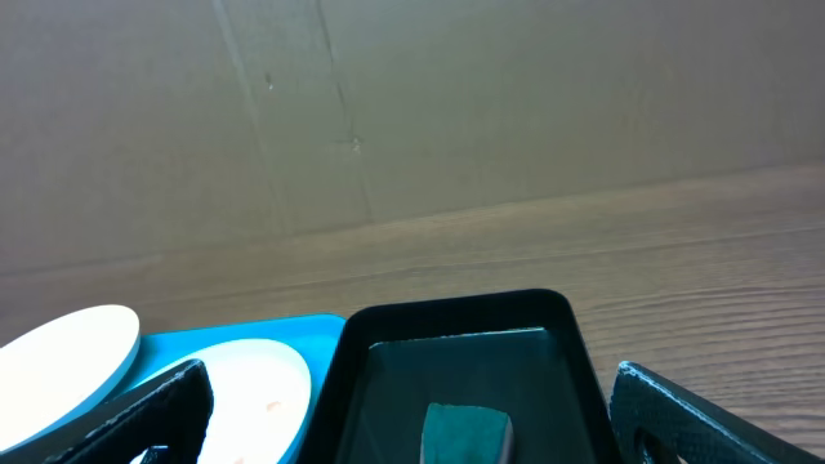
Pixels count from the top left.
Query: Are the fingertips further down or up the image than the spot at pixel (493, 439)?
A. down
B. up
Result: B. up
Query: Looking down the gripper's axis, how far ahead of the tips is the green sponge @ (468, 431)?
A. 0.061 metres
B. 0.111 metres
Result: B. 0.111 metres
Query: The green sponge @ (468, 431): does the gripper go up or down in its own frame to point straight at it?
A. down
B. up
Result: A. down
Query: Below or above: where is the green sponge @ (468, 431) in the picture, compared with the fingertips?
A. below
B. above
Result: A. below
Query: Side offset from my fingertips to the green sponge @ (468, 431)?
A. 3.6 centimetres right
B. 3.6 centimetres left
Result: A. 3.6 centimetres right
